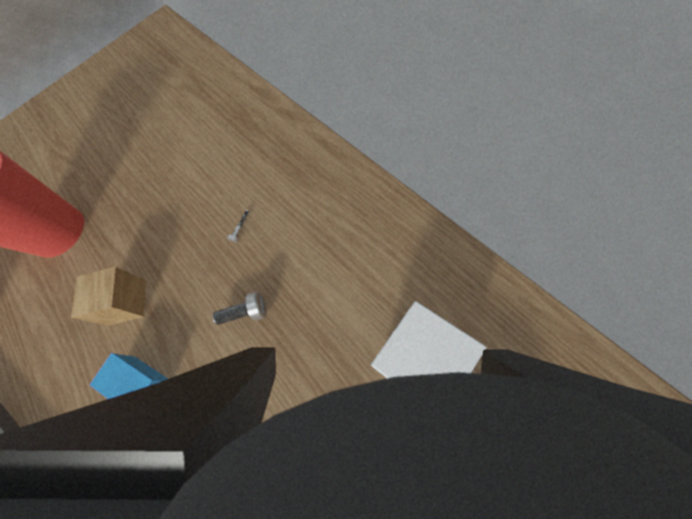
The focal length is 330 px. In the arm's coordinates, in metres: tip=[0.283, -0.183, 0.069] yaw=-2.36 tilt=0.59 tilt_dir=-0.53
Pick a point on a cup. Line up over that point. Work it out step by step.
Cup: at (35, 214)
Where the gripper would land: (393, 378)
Offset right in the picture ≈ -0.312 m
Offset up in the picture ≈ 0.141 m
Picture right, in the arm's axes = (cos(yaw), sin(yaw)) = (cos(-2.36), sin(-2.36)) = (-0.710, -0.704)
Picture up, in the arm's axes = (-sin(yaw), cos(yaw)) = (0.704, -0.710)
Move = offset right * picture right + offset up * picture up = -0.312 * (-0.710, -0.704) + 0.141 * (0.704, -0.710) = (0.321, 0.120) m
Goal = tip + move = (0.283, -0.183) + (0.321, 0.120) = (0.604, -0.063) m
Length of the move = sqrt(0.321^2 + 0.120^2) = 0.343 m
Already lined up (within 0.02 m)? 0.343 >= 0.02, so no
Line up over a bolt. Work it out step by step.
Bolt: at (250, 307)
Where the gripper would land: (393, 378)
Offset right in the picture ≈ -0.108 m
Offset up in the picture ≈ 0.054 m
Picture right, in the arm's axes = (cos(yaw), sin(yaw)) = (cos(-2.36), sin(-2.36)) = (-0.710, -0.704)
Picture up, in the arm's axes = (-sin(yaw), cos(yaw)) = (0.704, -0.710)
Move = offset right * picture right + offset up * picture up = -0.108 * (-0.710, -0.704) + 0.054 * (0.704, -0.710) = (0.115, 0.038) m
Goal = tip + move = (0.283, -0.183) + (0.115, 0.038) = (0.398, -0.145) m
Length of the move = sqrt(0.115^2 + 0.038^2) = 0.121 m
Already lined up (within 0.02 m)? 0.121 >= 0.02, so no
